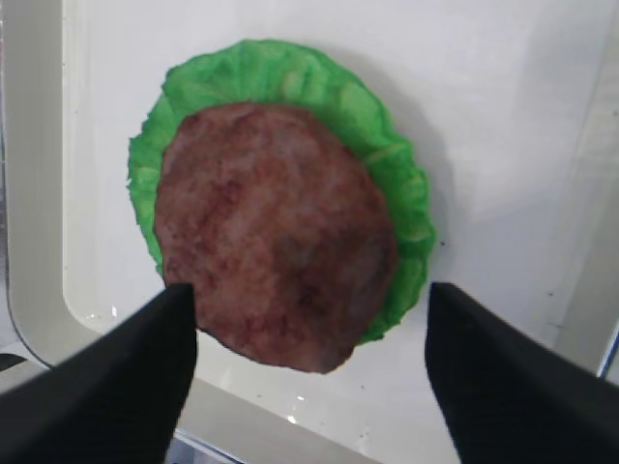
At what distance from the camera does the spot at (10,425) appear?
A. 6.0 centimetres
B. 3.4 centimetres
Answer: A
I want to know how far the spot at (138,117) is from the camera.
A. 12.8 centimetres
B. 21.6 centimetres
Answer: B
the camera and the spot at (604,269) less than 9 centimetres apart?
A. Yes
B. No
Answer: B
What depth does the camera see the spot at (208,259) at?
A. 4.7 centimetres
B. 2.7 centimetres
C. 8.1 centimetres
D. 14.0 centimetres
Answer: D
